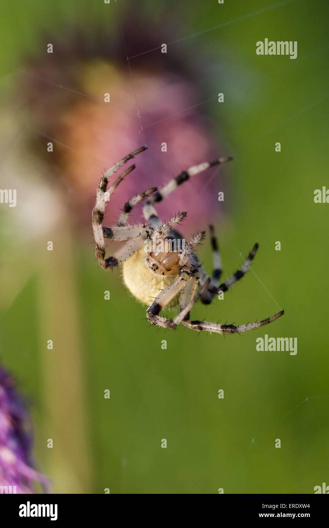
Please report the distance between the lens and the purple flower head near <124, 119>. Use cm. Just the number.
9.3
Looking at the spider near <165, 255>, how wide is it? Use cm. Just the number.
2.5
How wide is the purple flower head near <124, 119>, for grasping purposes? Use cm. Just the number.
3.3
